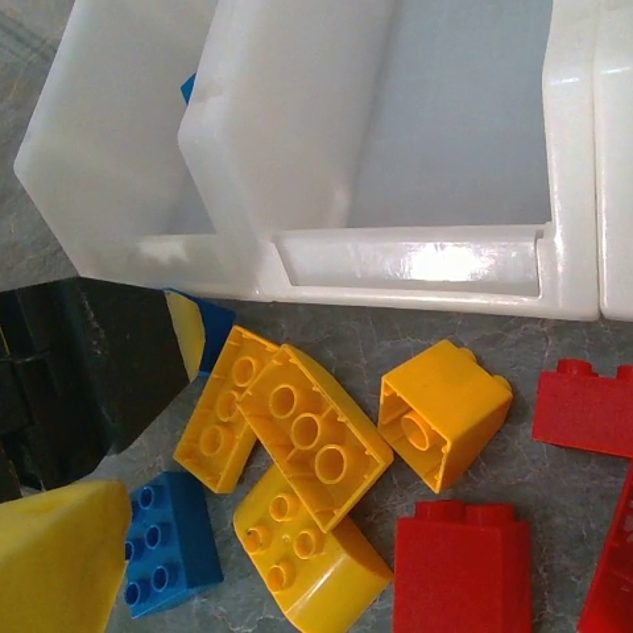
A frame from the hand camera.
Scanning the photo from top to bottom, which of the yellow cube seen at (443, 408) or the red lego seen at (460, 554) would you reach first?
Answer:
the yellow cube
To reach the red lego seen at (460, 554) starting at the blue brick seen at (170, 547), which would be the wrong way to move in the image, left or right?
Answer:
left
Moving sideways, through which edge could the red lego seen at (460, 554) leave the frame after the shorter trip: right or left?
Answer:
right
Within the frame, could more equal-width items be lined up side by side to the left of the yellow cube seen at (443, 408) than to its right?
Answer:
yes
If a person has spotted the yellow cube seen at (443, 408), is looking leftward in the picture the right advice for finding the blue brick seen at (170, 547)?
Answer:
yes
